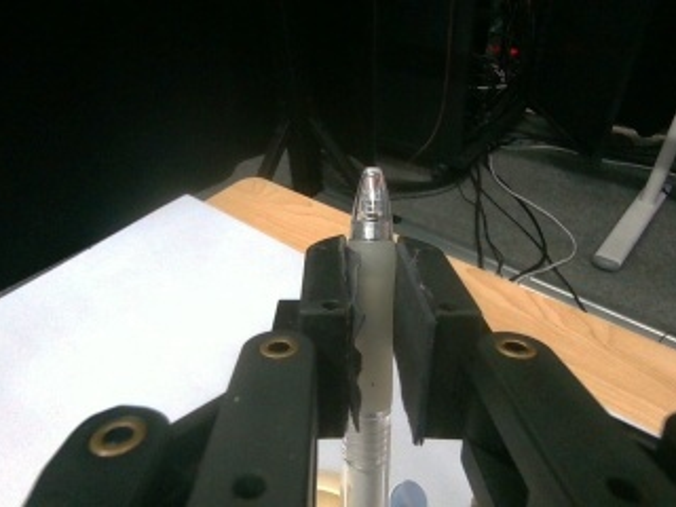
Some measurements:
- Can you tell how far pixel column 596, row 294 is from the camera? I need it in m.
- 1.23 m
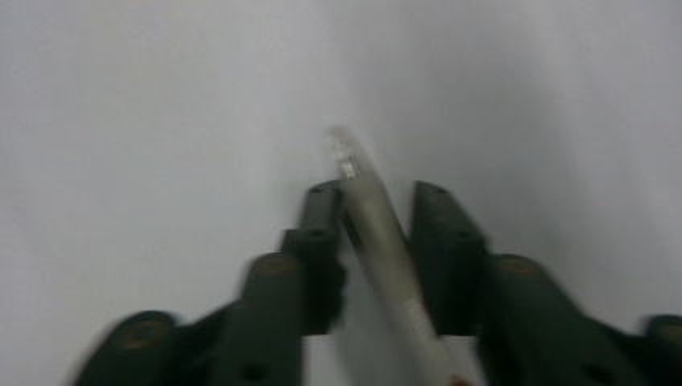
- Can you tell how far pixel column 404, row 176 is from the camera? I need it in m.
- 0.11 m
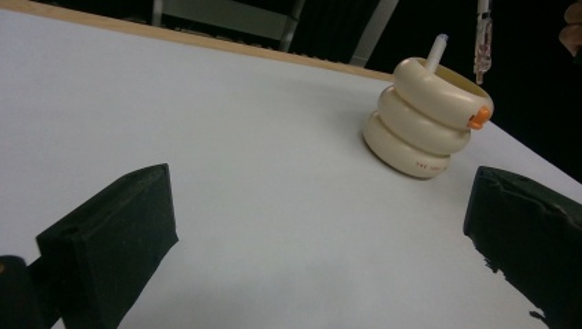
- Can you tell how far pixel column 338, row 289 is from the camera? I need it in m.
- 0.18 m
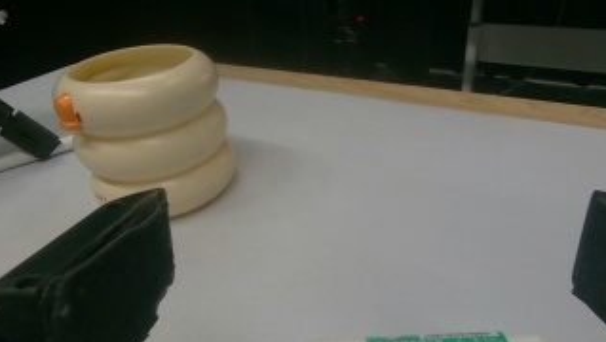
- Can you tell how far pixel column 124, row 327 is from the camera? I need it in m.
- 0.07 m
